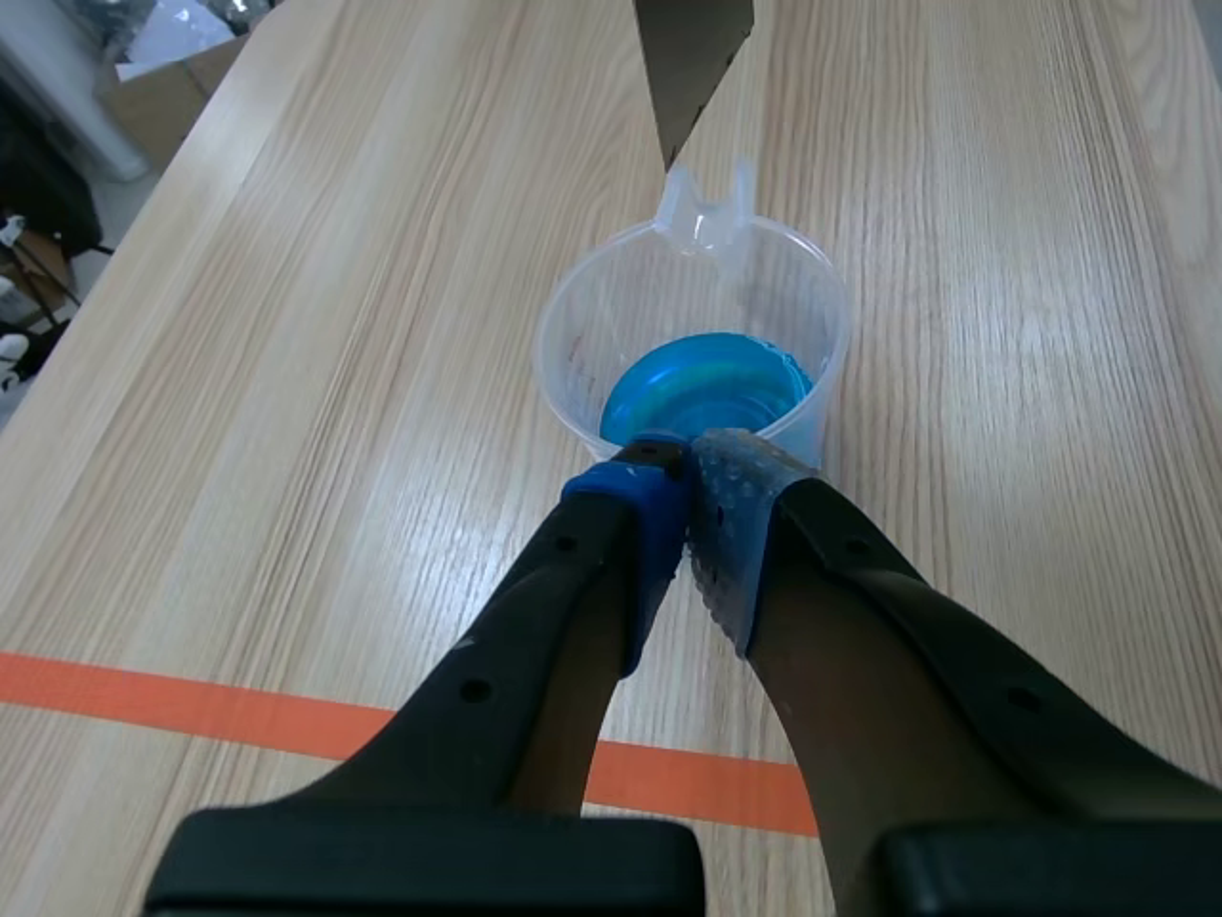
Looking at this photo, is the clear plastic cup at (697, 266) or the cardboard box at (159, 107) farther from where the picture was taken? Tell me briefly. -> Probably the cardboard box.
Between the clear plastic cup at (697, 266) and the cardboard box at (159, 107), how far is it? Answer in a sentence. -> The distance is about 2276mm.
